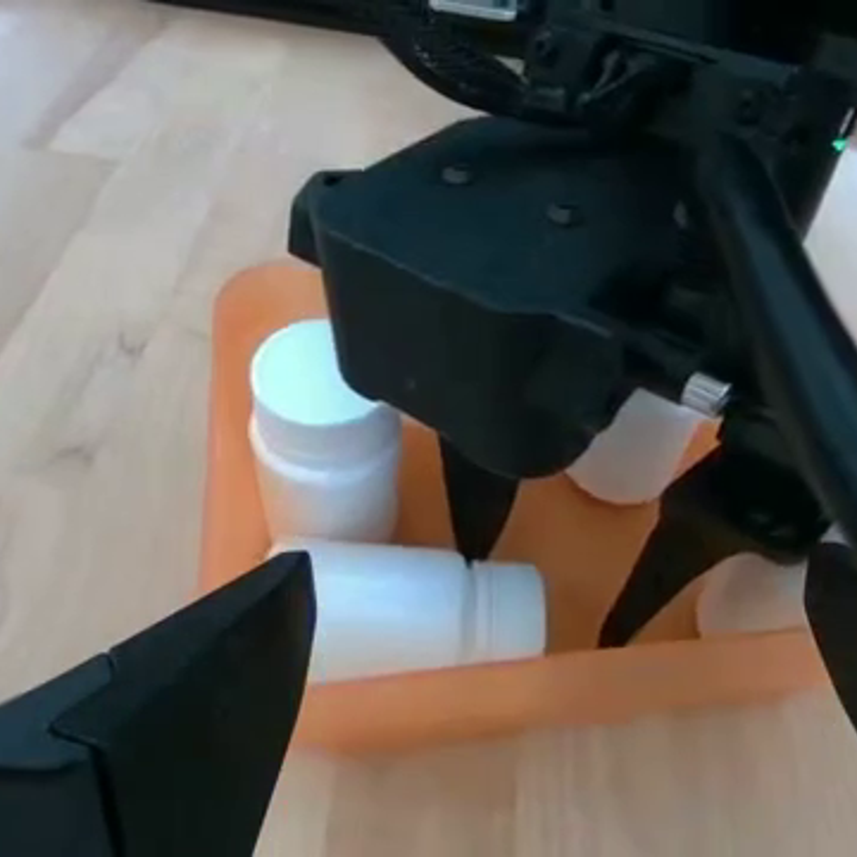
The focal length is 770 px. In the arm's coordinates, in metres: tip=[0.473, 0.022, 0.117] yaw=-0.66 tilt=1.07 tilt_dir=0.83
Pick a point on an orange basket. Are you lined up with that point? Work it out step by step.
Orange basket: pixel (582, 686)
Where the gripper would land if lowered straight down: (460, 811)
Gap right in the picture ≈ 0.028 m
Gap up in the picture ≈ 0.024 m
Picture right, in the arm's axes = (cos(yaw), sin(yaw)) = (cos(-0.66), sin(-0.66)) = (0.790, -0.613)
Picture up, in the arm's axes = (-sin(yaw), cos(yaw)) = (0.613, 0.790)
Move = gap right · picture right + gap up · picture up = 0.028 · (0.790, -0.613) + 0.024 · (0.613, 0.790) = (0.037, 0.002) m
Target = tip + move = (0.473, 0.022) + (0.037, 0.002) = (0.510, 0.024) m
Distance to move = √(0.037² + 0.002²) = 0.037 m
Lined up (within 0.02 m)? 0.037 ≥ 0.02, so no
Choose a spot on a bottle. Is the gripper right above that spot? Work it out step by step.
Bottle: pixel (322, 432)
Where the gripper would land if lowered straight down: (460, 811)
Gap right in the picture ≈ -0.044 m
Gap up in the picture ≈ 0.067 m
Picture right, in the arm's axes = (cos(yaw), sin(yaw)) = (cos(-0.66), sin(-0.66)) = (0.790, -0.613)
Picture up, in the arm's axes = (-sin(yaw), cos(yaw)) = (0.613, 0.790)
Move = gap right · picture right + gap up · picture up = -0.044 · (0.790, -0.613) + 0.067 · (0.613, 0.790) = (0.006, 0.080) m
Target = tip + move = (0.473, 0.022) + (0.006, 0.080) = (0.479, 0.102) m
Distance to move = √(0.006² + 0.080²) = 0.080 m
Lined up (within 0.02 m)? 0.080 ≥ 0.02, so no
